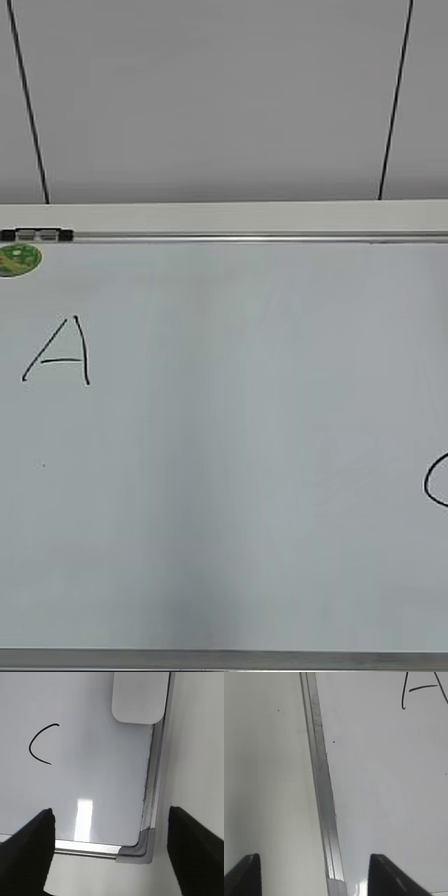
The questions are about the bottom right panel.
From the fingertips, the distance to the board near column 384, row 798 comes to 23.2 cm.
